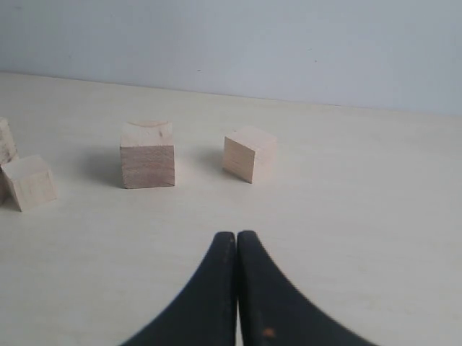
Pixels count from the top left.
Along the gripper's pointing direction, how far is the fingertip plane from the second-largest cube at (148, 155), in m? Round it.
0.28 metres
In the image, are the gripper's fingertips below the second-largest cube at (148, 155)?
yes
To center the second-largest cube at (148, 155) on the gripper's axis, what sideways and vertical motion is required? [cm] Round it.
left: 9 centimetres, down: 6 centimetres
